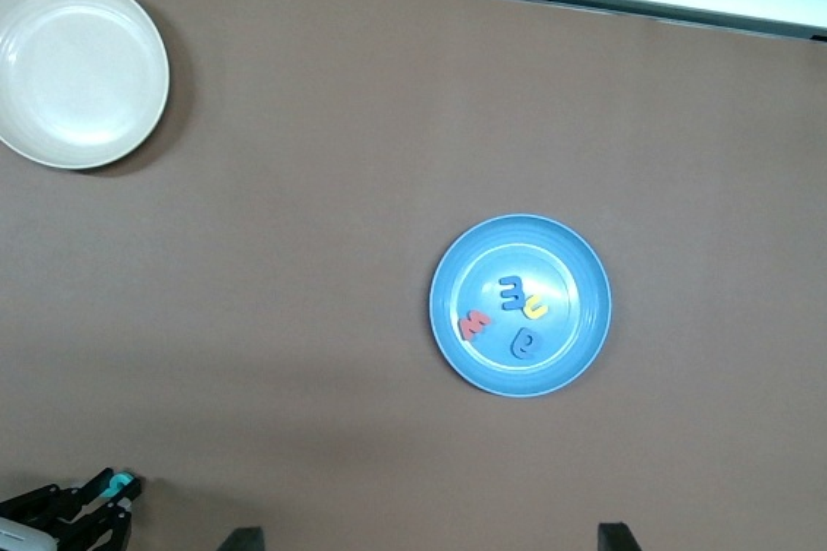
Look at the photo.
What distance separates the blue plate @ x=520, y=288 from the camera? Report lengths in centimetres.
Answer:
62.9cm
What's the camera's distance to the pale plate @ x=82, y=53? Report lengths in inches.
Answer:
23.5in
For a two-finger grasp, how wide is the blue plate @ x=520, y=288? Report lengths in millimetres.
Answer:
195mm
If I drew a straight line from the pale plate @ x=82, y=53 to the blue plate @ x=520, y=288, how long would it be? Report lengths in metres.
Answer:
0.533m
